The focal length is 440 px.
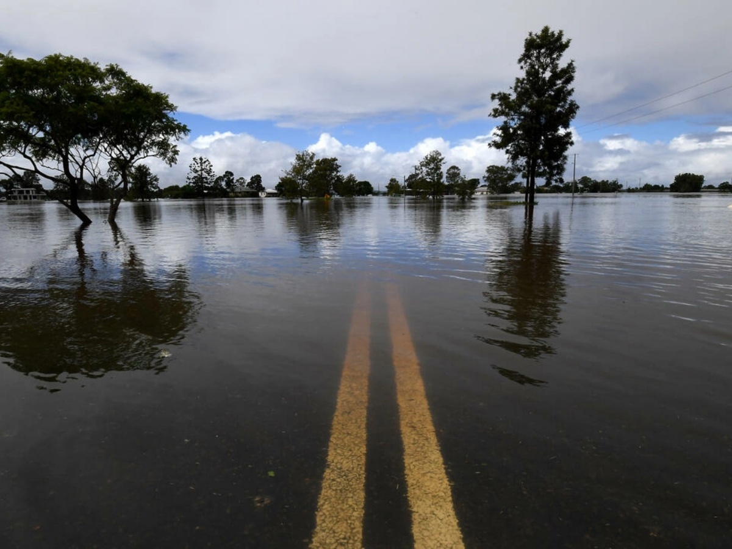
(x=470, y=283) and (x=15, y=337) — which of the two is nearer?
(x=15, y=337)

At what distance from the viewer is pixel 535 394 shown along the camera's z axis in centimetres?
402

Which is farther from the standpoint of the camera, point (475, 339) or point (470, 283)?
point (470, 283)

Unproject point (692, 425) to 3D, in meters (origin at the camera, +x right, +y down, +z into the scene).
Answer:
(2.65, 1.22, 3.42)

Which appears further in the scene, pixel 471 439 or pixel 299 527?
pixel 471 439

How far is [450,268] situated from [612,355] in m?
6.29

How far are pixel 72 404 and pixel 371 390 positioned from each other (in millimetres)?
2712

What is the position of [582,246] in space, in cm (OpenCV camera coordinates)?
(769, -98, 1521)

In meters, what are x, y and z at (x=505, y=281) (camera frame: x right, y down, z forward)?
(3.05, 0.16, 9.39)

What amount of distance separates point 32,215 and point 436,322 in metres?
52.9

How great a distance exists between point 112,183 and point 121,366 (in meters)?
39.8

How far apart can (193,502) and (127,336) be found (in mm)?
4007

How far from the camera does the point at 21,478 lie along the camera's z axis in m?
3.08

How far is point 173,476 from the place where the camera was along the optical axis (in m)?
3.02

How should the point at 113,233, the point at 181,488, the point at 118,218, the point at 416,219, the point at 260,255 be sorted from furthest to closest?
the point at 118,218 > the point at 416,219 > the point at 113,233 > the point at 260,255 > the point at 181,488

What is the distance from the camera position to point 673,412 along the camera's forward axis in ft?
11.9

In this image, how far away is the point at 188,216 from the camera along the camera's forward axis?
40.0m

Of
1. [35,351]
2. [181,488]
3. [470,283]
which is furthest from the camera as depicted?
[470,283]

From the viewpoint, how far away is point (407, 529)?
250cm

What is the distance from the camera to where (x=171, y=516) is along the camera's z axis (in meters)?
2.67

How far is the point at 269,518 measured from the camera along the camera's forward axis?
2620 millimetres

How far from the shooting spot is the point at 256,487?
9.46 feet

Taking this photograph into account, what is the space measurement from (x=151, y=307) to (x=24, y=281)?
481 cm
